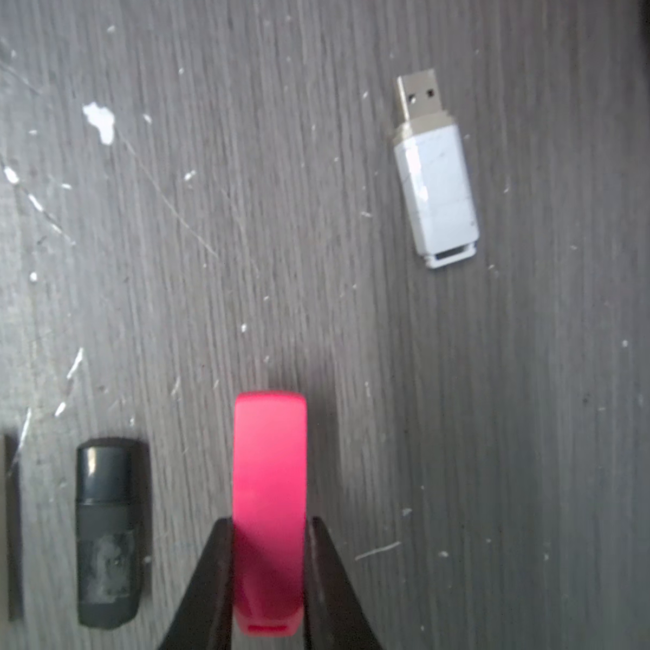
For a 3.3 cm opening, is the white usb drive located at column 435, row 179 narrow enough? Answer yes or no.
Yes.
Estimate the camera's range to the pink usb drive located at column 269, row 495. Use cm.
Somewhere near 8.5 cm.
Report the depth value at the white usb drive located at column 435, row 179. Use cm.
Somewhere near 11.0 cm.
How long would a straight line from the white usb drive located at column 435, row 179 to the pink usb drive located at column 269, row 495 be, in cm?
My estimate is 9.6 cm.
